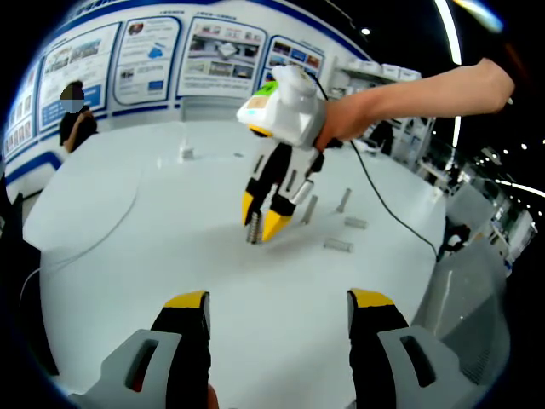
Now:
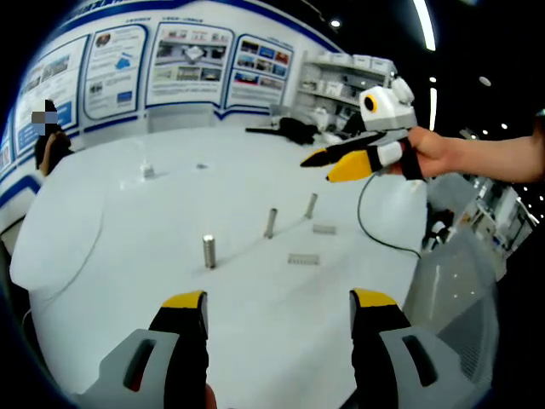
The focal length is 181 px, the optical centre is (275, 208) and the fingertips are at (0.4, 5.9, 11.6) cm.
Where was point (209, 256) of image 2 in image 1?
[254, 229]
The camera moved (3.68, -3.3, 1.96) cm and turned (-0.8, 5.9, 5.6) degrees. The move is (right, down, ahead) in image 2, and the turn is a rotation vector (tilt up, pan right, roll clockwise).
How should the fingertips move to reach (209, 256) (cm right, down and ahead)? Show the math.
Match in image 1: (254, 229)
Lens distortion: too large to triangulate
Estimated depth ≈ 22.4 cm
Right of the camera ≈ -8.8 cm
Down from the camera ≈ 6.3 cm
Offset = (right, down, depth) − fingertips = (-8.8, 6.3, 22.4) − (0.4, 5.9, 11.6) = (-9.2, 0.4, 10.8) cm
Between the fingers? no
